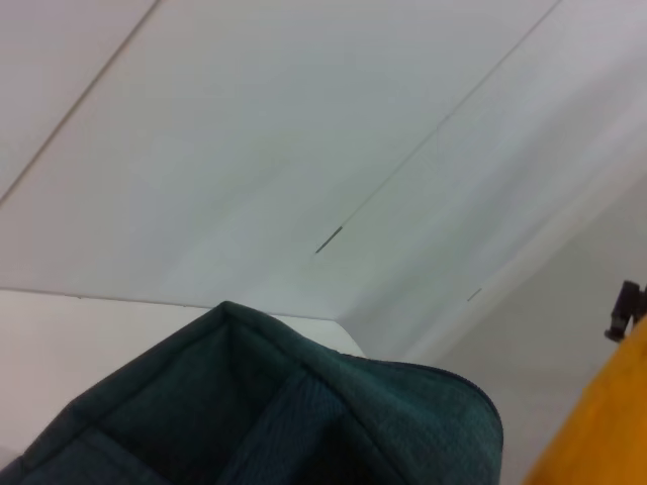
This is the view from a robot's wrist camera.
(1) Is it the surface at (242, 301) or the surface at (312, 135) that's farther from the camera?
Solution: the surface at (242, 301)
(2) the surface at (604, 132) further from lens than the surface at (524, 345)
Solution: no
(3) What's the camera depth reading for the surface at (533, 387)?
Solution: ~1.619 m
